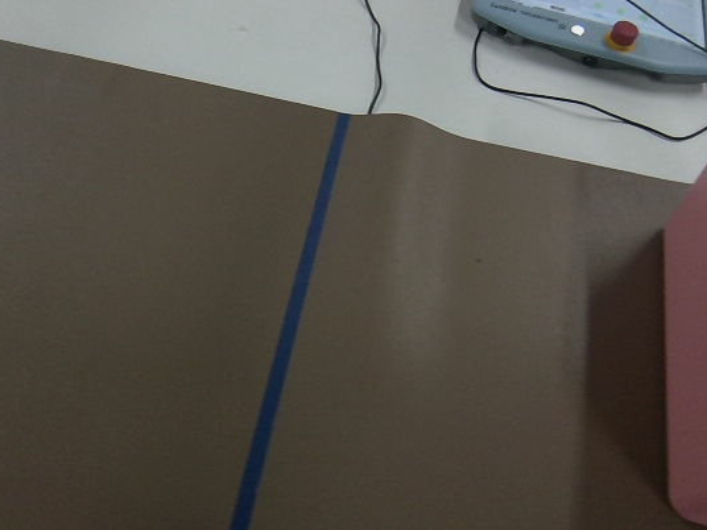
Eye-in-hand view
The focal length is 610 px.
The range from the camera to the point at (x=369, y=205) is 18.1 inches.
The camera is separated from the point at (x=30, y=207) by 16.9 inches.
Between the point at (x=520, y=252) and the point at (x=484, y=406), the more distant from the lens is the point at (x=520, y=252).
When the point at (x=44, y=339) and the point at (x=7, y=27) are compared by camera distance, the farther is the point at (x=7, y=27).
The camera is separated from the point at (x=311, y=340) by 15.7 inches.
